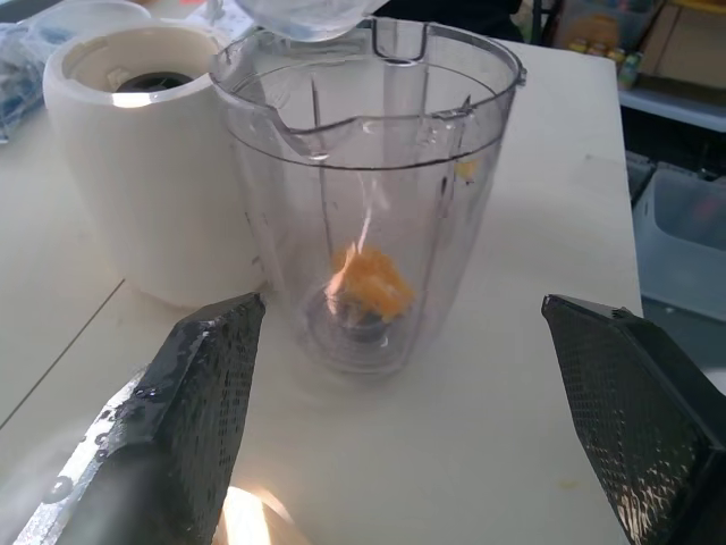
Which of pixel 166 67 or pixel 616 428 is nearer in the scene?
pixel 616 428

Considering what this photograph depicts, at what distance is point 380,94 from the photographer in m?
0.23

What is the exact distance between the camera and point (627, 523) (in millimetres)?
69

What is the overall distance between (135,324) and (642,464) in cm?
31.3

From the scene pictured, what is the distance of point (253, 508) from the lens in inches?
8.91

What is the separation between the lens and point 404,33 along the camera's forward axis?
0.21m

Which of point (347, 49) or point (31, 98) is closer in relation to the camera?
point (347, 49)

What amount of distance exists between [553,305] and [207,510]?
0.254 feet

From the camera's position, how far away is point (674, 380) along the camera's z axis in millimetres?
62

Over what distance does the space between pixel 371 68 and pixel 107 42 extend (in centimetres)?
16.3

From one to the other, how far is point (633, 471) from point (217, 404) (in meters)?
0.07

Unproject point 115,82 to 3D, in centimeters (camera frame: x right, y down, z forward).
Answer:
(-14.5, -11.3, 26.5)

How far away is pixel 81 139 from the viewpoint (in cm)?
23.9

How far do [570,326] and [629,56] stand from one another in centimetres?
161.0

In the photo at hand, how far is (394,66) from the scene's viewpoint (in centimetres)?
22.1

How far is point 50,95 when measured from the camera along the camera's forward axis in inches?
9.24

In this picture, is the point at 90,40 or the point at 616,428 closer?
the point at 616,428

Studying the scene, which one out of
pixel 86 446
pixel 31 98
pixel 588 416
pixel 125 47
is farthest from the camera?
pixel 31 98

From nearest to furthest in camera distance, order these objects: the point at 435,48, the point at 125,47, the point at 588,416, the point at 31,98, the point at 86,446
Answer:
the point at 86,446 → the point at 588,416 → the point at 435,48 → the point at 125,47 → the point at 31,98

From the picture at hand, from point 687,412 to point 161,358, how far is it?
0.07m

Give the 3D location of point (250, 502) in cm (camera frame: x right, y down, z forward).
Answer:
(-5.5, 11.9, 22.8)

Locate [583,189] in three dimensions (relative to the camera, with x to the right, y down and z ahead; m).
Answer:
(0.219, -0.080, 0.428)

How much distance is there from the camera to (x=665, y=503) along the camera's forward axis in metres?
0.06
